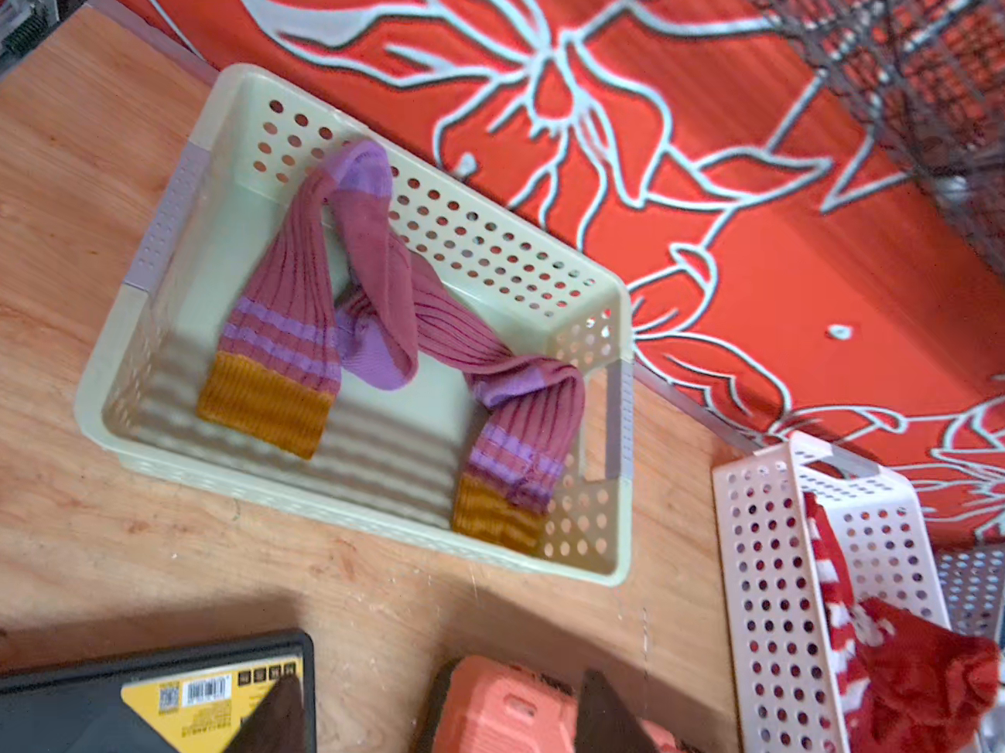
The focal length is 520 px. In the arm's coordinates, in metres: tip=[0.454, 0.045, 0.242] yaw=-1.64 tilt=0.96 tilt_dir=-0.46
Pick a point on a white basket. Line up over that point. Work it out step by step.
White basket: at (379, 477)
Spot straight below the gripper: (245, 657)
Gap right in the picture: about 0.073 m
Gap up in the picture: about 0.097 m
Picture right, in the arm's axes = (cos(yaw), sin(yaw)) = (cos(-1.64), sin(-1.64)) = (-0.069, -0.998)
Picture up, in the arm's axes = (-sin(yaw), cos(yaw)) = (0.998, -0.069)
Move = gap right * picture right + gap up * picture up = 0.073 * (-0.069, -0.998) + 0.097 * (0.998, -0.069) = (0.092, -0.080) m
New position = tip + move = (0.454, 0.045) + (0.092, -0.080) = (0.546, -0.035) m
Distance to move = sqrt(0.092^2 + (-0.080)^2) = 0.122 m
Lined up before the move (within 0.02 m)? 0.122 >= 0.02, so no
